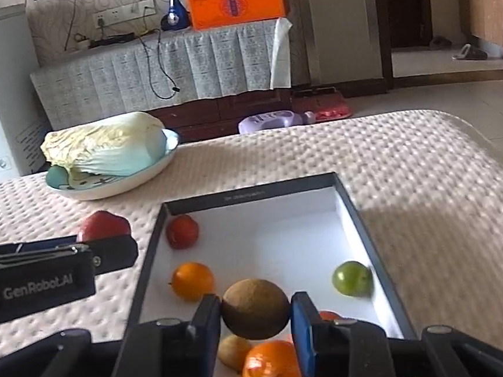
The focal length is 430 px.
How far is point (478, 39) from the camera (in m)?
2.89
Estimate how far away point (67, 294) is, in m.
0.16
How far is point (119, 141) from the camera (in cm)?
54.0
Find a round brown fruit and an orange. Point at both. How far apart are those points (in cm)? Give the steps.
Round brown fruit: at (256, 309), depth ≈ 13.7 cm
Orange: at (192, 280), depth ≈ 32.4 cm
Gap in the image plane ≈ 5.5 cm
Depth gap = 32.4 - 13.7 = 18.7 cm
Straight-line distance = √(gap in the image plane² + depth gap²) = √(5.5² + 18.7²) = 19.5 cm
